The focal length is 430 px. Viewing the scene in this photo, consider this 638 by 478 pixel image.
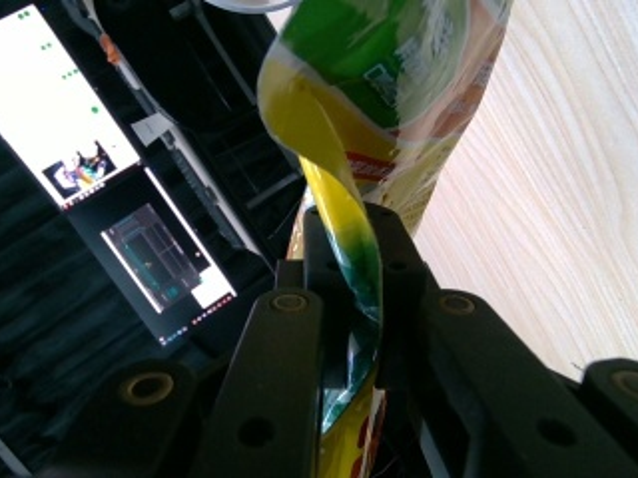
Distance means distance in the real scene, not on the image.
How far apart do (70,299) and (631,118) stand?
7.878 ft

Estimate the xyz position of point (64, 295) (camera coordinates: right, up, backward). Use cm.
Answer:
(-126.3, -28.2, -213.9)

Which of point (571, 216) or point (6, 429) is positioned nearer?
point (571, 216)

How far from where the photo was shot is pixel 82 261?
2153 millimetres

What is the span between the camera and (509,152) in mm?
332

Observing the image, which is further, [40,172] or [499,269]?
[40,172]

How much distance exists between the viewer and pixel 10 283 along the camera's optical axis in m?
2.081

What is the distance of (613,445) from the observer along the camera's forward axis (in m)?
0.049

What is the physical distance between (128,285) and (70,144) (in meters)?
0.611

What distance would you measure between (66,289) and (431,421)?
243.8 cm

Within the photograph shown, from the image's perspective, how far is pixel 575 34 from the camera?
23.6 cm

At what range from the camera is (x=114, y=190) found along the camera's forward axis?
5.843ft

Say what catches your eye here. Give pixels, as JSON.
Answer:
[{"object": "bag", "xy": [375, 90]}]

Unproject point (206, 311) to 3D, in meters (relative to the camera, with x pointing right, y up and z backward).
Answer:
(-0.485, -0.314, -1.867)

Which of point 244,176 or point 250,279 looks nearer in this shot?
point 250,279

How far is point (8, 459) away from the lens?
204.4cm

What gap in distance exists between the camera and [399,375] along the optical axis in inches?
3.42

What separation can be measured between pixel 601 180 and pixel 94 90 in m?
1.892
